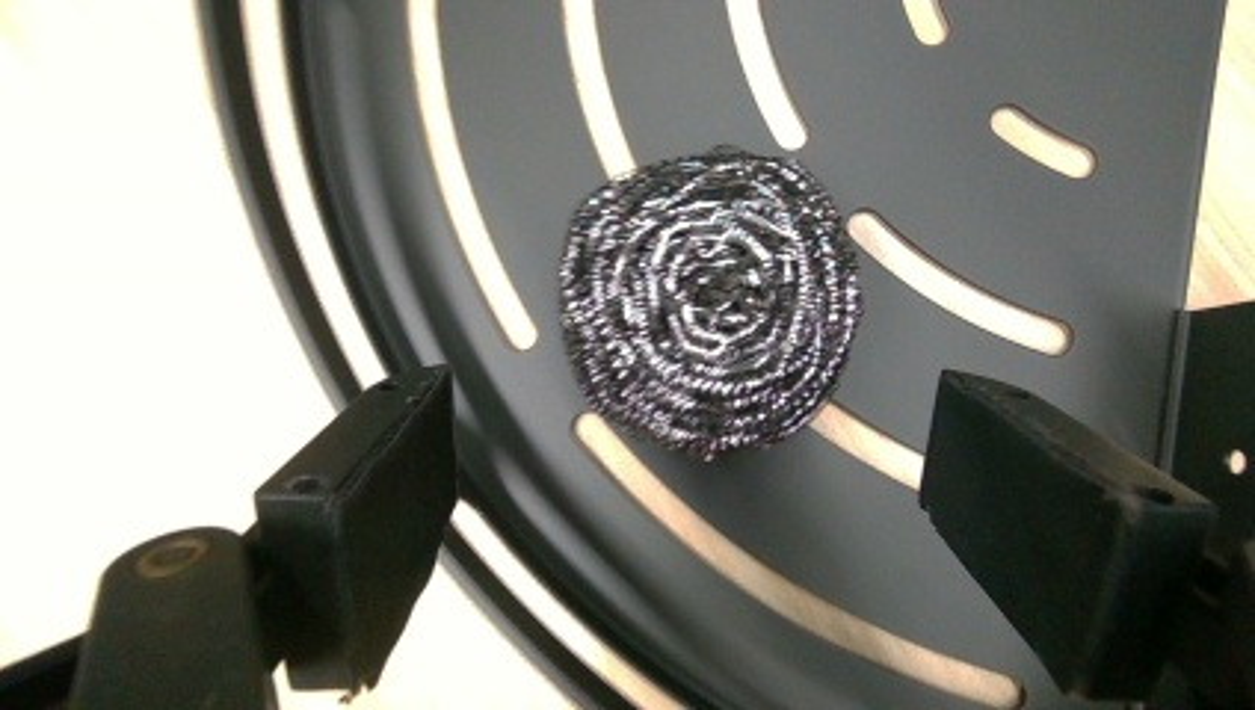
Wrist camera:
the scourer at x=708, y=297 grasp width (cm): 6
